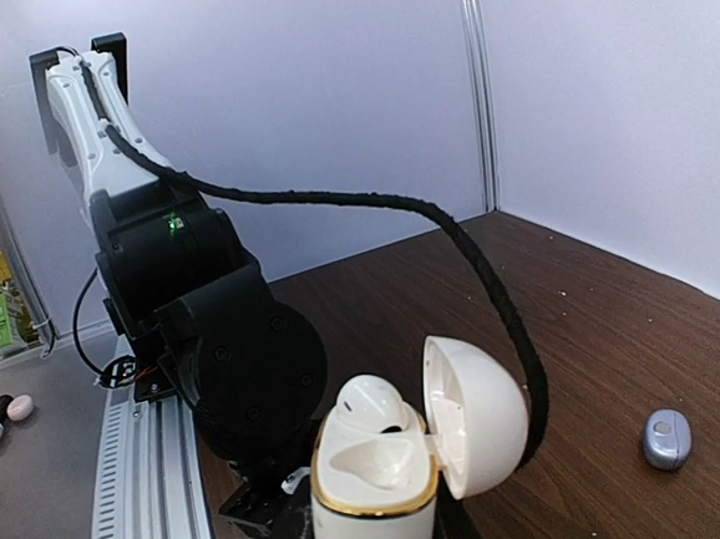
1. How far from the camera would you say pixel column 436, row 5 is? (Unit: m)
0.767
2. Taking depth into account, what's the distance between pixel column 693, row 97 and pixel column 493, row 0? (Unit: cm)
47.5
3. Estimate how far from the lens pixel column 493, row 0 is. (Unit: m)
0.734
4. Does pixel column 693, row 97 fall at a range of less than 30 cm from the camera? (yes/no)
No.
